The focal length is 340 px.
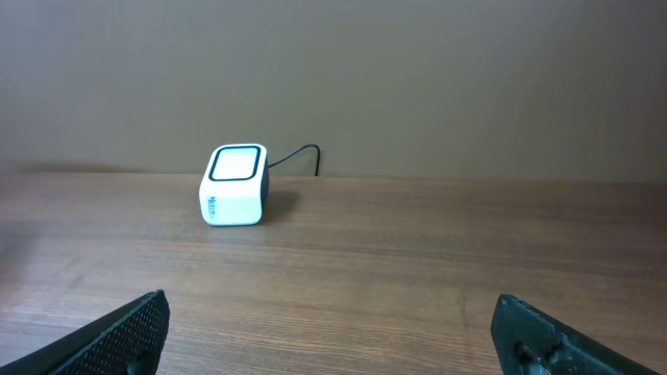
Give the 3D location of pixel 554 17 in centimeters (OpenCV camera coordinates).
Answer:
(32.1, -24.2, 47.8)

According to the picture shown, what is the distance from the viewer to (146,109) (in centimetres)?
64.8

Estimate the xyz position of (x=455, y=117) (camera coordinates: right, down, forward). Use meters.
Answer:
(0.209, -0.115, 0.562)

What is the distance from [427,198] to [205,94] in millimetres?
433

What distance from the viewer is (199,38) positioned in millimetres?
572

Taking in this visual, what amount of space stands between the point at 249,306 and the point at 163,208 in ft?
0.969

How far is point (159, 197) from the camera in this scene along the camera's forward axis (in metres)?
0.593

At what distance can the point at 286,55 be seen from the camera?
0.562 m

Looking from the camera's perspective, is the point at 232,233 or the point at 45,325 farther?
the point at 232,233

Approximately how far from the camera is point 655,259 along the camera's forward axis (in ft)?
1.257

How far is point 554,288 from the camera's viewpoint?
1.147ft

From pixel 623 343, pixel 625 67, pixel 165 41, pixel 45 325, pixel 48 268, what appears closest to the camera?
pixel 623 343

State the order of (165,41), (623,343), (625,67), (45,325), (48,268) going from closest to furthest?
(623,343) < (45,325) < (48,268) < (625,67) < (165,41)

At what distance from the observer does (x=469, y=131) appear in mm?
570

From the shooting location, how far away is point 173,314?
1.127ft

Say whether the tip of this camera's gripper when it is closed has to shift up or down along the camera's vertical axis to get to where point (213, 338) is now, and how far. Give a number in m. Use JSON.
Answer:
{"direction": "down", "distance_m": 0.107}

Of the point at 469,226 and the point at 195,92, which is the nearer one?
the point at 469,226

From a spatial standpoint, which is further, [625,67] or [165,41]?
[165,41]

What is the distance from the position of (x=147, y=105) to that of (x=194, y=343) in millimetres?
501

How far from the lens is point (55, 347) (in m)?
0.063

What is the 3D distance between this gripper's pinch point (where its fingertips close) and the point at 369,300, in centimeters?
27.0

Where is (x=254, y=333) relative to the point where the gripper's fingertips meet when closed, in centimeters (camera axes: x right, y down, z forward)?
(-7.1, 10.4, 22.2)

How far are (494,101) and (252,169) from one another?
39.8 centimetres

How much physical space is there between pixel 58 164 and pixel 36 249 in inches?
14.34

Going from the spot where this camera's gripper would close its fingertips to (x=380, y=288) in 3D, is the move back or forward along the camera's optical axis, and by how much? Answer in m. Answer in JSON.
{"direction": "forward", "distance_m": 0.269}

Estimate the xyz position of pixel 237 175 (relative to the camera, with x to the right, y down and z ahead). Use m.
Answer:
(-0.137, -0.016, 0.495)
